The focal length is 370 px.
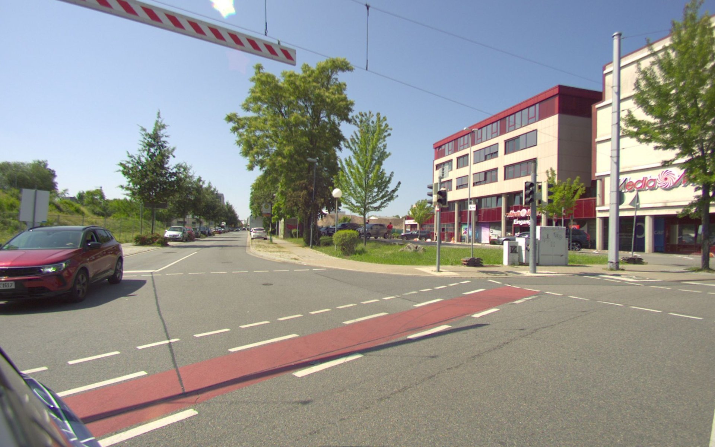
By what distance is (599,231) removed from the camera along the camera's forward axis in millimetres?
38230

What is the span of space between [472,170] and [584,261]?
44296 millimetres

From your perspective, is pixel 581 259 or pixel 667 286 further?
pixel 581 259

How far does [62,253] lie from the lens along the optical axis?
8015mm

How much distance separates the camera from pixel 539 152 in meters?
46.0

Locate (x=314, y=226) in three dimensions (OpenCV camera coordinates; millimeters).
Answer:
(-2665, 313, 26577)

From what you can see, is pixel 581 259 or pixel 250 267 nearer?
pixel 250 267

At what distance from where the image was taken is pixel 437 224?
236ft

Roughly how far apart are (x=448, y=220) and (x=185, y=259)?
5635 cm

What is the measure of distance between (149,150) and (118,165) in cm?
271

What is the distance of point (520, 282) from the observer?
11.2 m

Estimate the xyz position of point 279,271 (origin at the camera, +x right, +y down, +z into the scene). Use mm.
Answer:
(-2613, 1730, 13498)

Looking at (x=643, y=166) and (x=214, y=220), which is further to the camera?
(x=214, y=220)

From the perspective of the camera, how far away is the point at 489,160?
2197 inches

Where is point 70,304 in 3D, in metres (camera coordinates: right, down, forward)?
(-5.92, 1.67, 7.81)

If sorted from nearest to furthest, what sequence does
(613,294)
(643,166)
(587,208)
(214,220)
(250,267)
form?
(613,294) < (250,267) < (643,166) < (587,208) < (214,220)

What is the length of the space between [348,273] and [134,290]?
6490 mm

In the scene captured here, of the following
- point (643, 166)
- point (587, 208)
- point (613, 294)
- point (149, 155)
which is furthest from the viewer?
point (587, 208)

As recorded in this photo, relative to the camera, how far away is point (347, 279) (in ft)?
37.8

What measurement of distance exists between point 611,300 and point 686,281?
6.94m

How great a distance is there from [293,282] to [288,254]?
10357 mm

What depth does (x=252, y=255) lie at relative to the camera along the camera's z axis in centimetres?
2165

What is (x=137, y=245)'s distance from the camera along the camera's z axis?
2857cm
